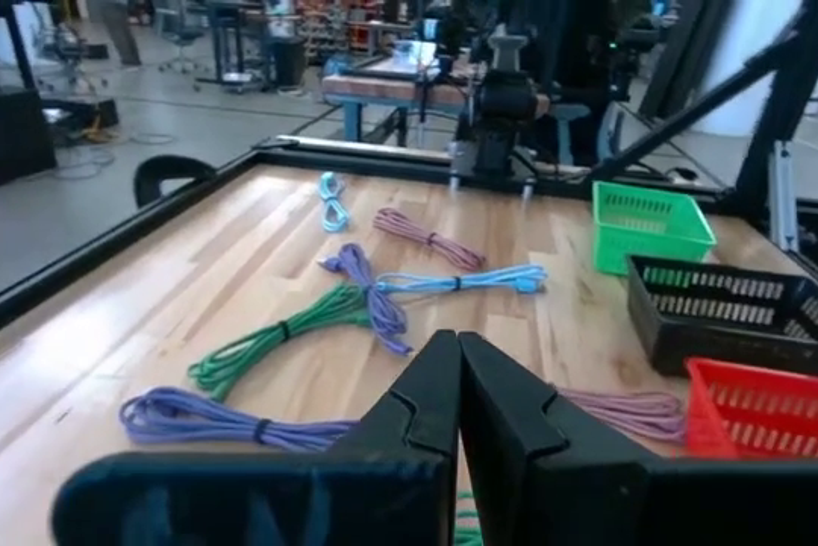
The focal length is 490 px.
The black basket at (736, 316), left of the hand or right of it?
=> right
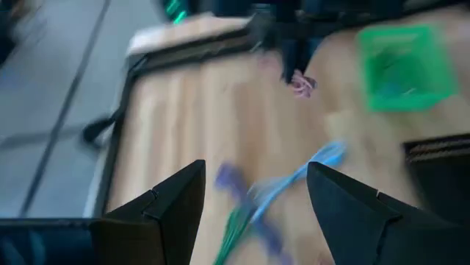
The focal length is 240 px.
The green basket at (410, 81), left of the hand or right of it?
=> right
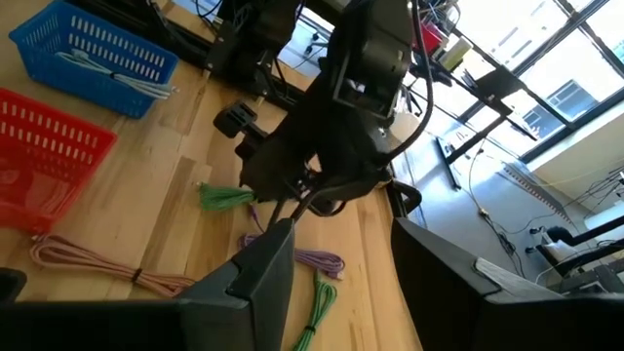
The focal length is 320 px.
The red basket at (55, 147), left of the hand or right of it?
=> left
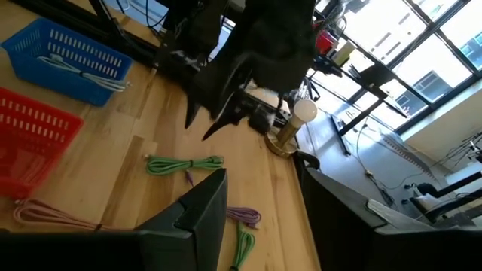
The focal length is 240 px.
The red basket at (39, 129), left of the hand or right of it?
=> left
